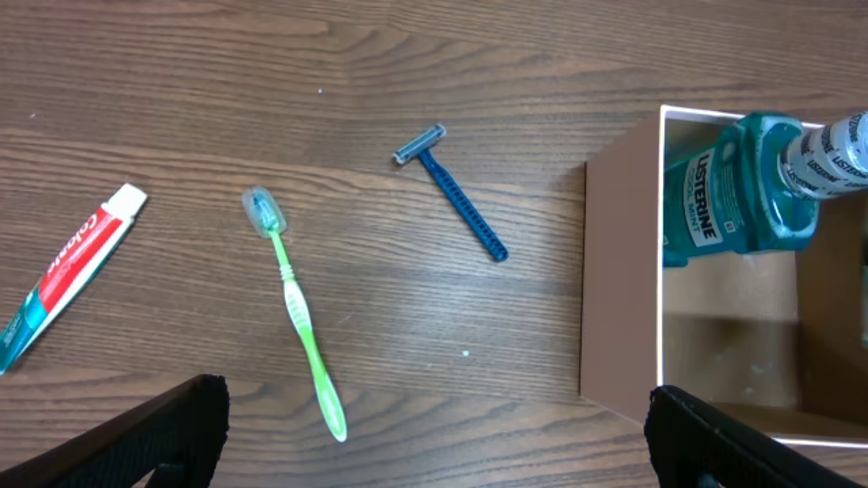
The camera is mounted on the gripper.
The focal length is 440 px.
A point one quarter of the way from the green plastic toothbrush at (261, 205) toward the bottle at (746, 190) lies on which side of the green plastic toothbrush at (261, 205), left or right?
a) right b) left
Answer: a
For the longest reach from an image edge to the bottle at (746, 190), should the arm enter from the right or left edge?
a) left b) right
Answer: a
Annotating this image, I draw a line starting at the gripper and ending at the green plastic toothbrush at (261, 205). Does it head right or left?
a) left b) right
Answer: a
